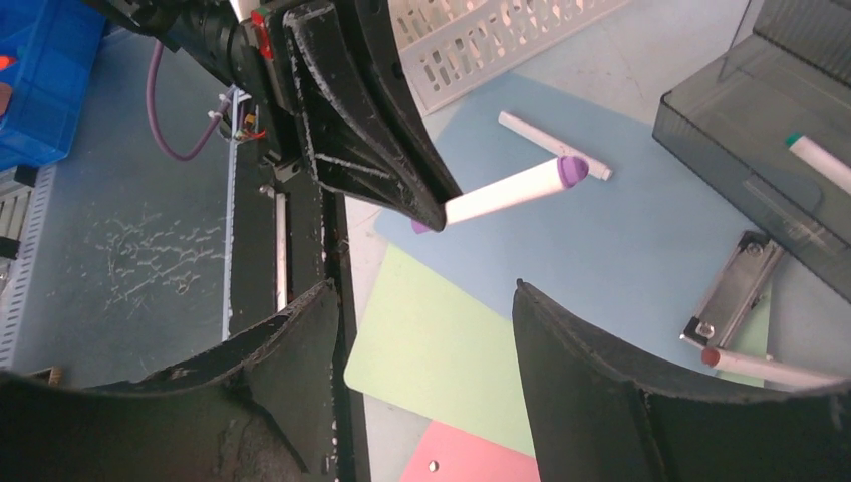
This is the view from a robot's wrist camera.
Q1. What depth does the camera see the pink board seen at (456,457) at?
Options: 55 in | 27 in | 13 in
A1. 13 in

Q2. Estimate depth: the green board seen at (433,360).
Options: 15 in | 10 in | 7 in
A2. 15 in

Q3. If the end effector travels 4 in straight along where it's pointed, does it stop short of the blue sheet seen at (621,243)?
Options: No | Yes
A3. Yes

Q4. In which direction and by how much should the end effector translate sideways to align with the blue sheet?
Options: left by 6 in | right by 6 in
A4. right by 6 in

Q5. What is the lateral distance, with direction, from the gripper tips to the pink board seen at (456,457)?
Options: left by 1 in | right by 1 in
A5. right by 1 in

